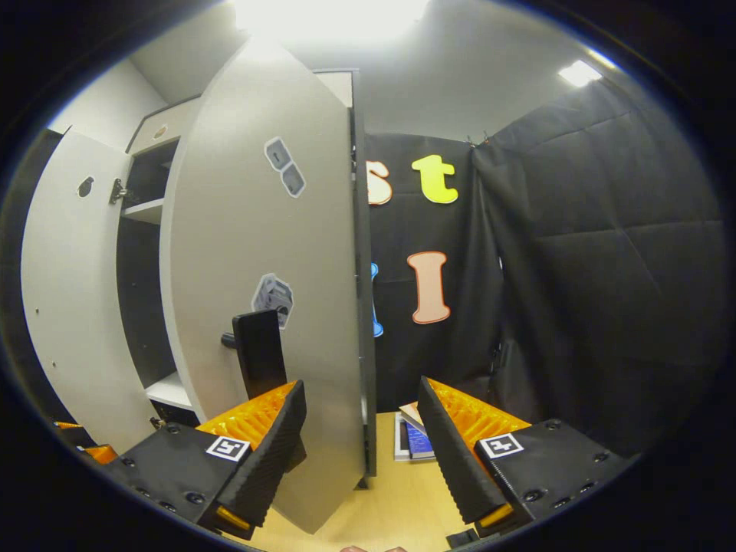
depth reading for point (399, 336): 870 mm
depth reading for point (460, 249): 955 mm
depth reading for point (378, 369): 841 mm
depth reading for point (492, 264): 918 mm
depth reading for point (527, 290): 752 mm
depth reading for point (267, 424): 86 mm
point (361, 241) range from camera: 301 mm
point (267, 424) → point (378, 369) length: 823 mm
